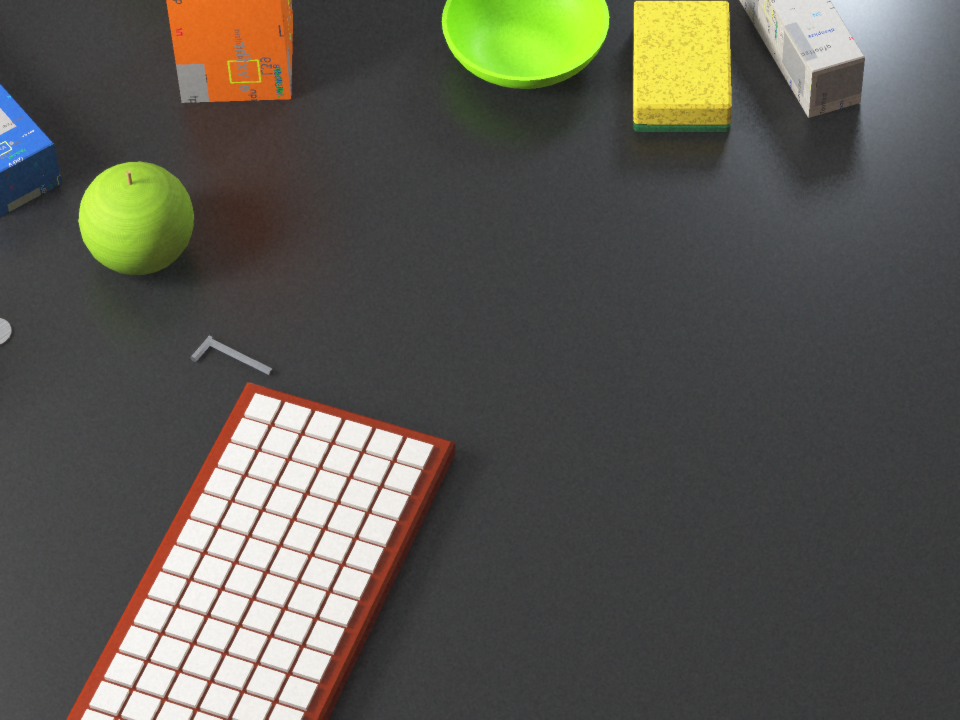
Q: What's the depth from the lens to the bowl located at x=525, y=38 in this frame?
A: 6.6 feet
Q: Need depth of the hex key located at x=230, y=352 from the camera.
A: 6.1 feet
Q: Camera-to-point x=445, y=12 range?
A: 6.5 feet
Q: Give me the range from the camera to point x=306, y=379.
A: 6.0 feet
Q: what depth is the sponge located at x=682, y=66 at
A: 6.4 feet
